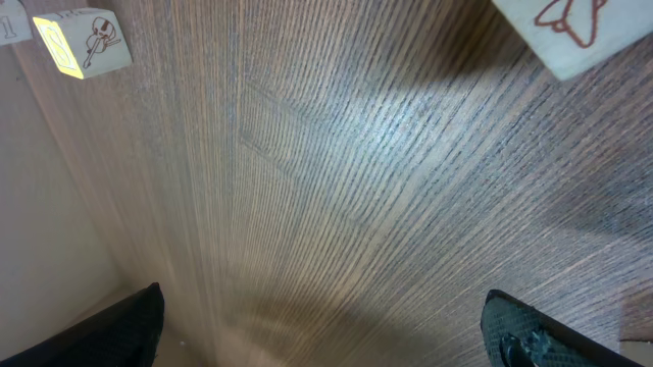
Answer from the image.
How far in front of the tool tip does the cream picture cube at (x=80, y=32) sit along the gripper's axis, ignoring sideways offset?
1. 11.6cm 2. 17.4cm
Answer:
1. 11.6cm
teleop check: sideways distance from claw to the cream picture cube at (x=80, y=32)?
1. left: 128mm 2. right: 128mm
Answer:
1. left: 128mm
